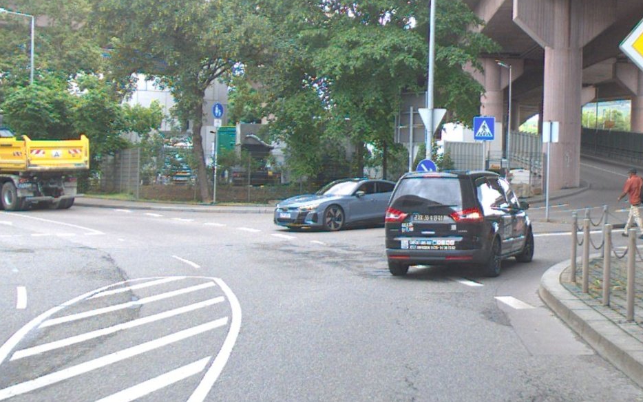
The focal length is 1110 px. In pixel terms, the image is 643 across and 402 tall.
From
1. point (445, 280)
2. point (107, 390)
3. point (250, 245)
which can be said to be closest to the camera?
point (107, 390)

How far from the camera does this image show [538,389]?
28.4 ft

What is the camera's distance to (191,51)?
4637 centimetres

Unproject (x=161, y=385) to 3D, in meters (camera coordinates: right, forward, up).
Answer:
(-1.27, 9.14, -1.40)

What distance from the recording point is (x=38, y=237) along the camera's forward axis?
30.9 metres

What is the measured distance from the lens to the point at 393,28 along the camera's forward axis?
45.1 m

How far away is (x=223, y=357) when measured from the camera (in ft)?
34.4

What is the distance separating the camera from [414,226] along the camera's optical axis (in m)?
17.9

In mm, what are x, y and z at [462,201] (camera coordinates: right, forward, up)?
(2277, 17948, -6)

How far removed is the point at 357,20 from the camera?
4726 centimetres

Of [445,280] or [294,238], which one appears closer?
[445,280]

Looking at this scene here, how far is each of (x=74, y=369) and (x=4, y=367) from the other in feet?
2.11

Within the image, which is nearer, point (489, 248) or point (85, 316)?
point (85, 316)

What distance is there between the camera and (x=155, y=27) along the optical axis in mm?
44649

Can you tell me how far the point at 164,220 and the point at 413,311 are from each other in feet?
80.4

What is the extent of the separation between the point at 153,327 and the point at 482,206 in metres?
6.83

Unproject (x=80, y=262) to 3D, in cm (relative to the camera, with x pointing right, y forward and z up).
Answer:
(-471, 2271, -115)

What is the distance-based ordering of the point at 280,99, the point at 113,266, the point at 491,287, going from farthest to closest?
the point at 280,99 > the point at 113,266 > the point at 491,287

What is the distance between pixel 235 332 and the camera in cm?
1221

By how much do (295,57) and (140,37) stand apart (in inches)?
243

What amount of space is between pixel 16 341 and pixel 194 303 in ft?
12.0

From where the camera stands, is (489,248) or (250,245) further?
(250,245)

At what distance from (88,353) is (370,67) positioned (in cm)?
3496
